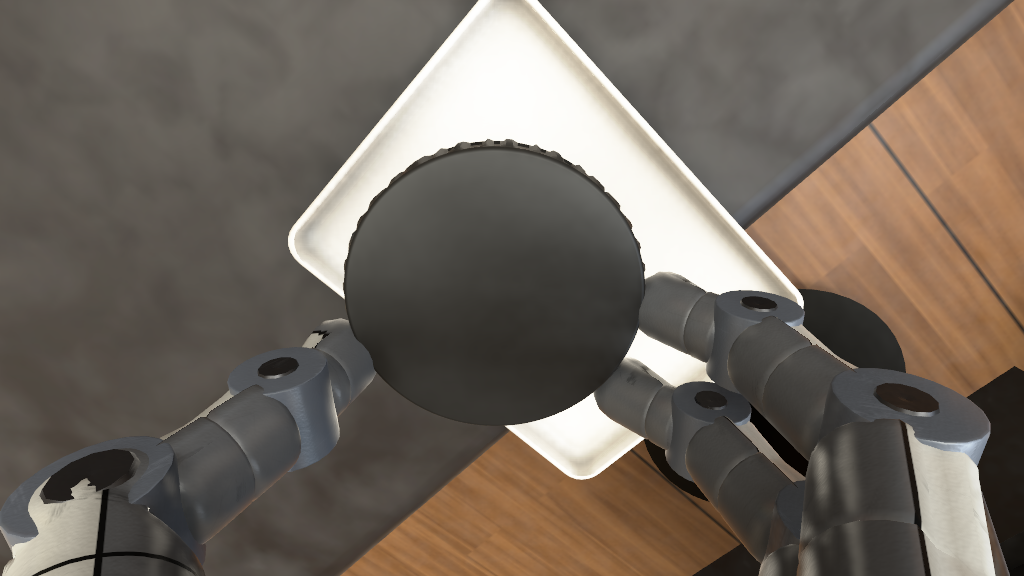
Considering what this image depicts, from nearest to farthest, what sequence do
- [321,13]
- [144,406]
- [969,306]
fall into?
[321,13] → [144,406] → [969,306]

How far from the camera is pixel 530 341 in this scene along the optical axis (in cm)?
11.9

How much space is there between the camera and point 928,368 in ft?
3.654

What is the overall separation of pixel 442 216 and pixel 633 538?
140.2 cm

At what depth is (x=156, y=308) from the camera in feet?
0.688

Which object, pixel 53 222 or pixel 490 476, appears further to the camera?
pixel 490 476

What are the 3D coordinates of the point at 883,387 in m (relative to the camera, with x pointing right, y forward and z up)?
(0.052, 0.071, -0.014)

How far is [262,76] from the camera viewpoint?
176 mm

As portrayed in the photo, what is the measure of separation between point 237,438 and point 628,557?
145.7 cm

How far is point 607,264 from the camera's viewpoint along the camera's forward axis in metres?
0.113

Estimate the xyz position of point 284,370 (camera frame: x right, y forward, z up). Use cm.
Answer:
(-4.5, 10.0, -1.6)

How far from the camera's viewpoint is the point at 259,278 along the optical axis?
0.205 metres

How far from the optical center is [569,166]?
0.105 metres

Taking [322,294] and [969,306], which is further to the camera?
[969,306]

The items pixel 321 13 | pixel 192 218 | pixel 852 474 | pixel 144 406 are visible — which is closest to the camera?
pixel 852 474

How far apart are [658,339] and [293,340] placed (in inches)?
6.29

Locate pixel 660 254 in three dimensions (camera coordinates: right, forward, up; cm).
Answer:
(5.7, 19.7, 1.3)

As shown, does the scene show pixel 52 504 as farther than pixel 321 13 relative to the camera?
No

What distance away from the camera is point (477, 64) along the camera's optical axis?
17.2cm

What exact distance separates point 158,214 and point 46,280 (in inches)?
2.31

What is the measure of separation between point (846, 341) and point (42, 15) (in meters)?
1.228

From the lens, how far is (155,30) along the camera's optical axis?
0.562 feet

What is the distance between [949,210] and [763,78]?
1106 mm
